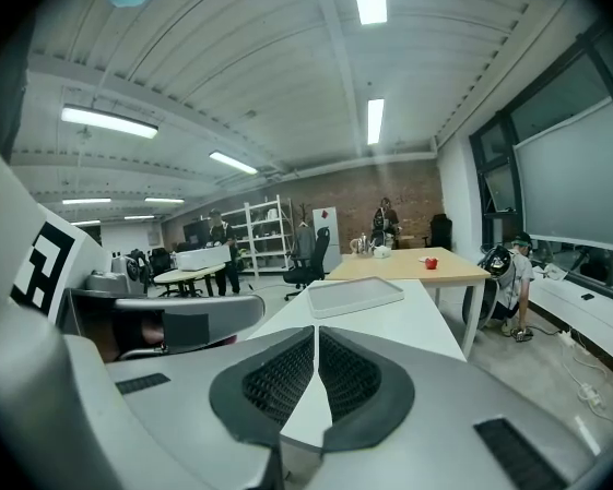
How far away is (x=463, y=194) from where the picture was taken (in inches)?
87.93

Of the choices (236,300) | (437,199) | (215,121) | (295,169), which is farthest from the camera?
(295,169)

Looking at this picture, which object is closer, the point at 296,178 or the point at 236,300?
the point at 236,300

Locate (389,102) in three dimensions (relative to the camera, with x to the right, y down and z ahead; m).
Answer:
(1.173, -2.109, 1.797)

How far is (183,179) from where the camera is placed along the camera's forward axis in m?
3.333

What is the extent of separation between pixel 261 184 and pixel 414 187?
3996 millimetres

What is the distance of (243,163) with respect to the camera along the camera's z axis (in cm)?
283.0

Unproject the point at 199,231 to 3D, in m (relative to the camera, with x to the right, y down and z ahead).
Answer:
(-2.739, -0.341, 3.862)

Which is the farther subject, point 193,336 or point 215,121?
point 215,121

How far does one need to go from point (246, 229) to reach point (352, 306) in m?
4.537

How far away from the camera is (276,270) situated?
4181 mm

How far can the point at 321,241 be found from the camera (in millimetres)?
2374

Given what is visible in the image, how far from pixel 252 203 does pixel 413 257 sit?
456.0cm

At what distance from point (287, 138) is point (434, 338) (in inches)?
134.64

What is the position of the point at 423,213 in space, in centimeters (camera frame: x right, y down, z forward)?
(271.8, -75.8, 330.4)

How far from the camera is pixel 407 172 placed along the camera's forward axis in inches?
130.98

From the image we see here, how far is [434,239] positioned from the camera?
3095 millimetres

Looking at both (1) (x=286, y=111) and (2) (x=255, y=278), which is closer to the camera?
(1) (x=286, y=111)

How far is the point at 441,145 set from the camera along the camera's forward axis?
2589 millimetres

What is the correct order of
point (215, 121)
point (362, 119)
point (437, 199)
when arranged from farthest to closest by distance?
1. point (437, 199)
2. point (362, 119)
3. point (215, 121)

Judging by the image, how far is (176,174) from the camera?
3.120 m

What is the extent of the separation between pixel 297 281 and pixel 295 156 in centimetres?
299.2

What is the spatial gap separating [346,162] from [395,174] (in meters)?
1.195
